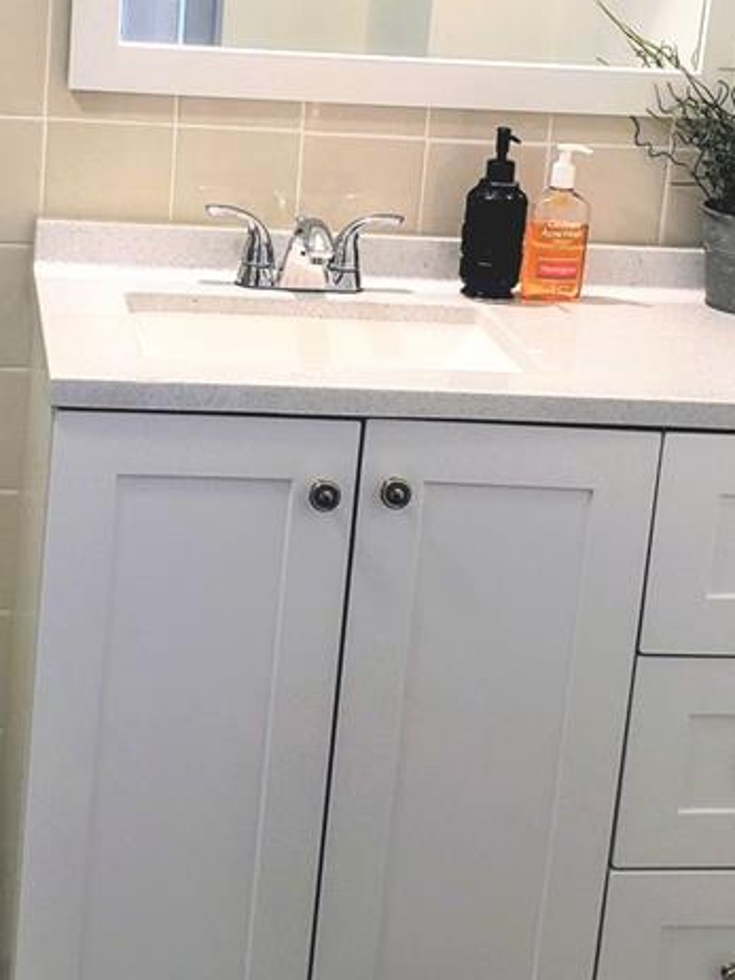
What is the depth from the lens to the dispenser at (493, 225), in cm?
224.1
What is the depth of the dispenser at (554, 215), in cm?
223.4
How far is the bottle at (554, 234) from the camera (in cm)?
223.4
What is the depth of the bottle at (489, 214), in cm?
224.1
